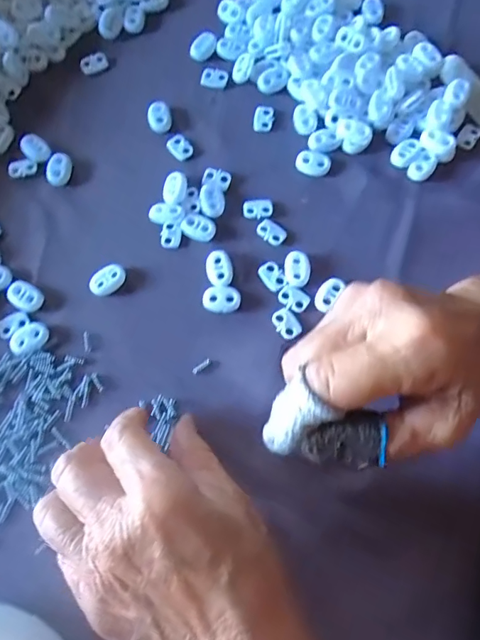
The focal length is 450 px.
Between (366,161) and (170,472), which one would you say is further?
(366,161)

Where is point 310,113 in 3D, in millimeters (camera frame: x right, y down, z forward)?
(48, -141, 309)

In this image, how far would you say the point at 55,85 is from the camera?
325 millimetres

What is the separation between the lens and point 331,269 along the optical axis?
0.937 feet

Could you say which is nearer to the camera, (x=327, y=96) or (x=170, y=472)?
(x=170, y=472)

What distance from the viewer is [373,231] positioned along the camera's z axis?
29.4cm

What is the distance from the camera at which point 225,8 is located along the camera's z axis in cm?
33.3

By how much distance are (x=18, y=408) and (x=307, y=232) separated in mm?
205

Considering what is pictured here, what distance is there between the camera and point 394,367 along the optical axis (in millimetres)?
165

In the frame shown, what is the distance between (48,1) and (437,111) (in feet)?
0.947

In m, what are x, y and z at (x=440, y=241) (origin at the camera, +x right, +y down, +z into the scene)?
(0.130, -0.051, 0.293)

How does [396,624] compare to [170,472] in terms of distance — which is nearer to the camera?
[170,472]

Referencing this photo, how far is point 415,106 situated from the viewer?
304 mm

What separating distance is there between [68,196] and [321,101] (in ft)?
0.595

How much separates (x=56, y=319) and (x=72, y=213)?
73 millimetres

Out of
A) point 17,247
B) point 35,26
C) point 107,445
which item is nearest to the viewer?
point 107,445

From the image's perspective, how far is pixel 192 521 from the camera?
17.5 centimetres

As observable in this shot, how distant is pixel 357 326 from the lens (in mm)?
182

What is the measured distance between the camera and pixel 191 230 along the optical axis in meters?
0.289

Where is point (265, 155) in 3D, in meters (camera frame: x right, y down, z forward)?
(0.017, -0.111, 0.307)

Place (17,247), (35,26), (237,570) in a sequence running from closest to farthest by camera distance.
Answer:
(237,570) < (17,247) < (35,26)

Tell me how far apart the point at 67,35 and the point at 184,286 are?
0.216 m

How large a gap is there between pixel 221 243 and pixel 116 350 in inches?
3.68
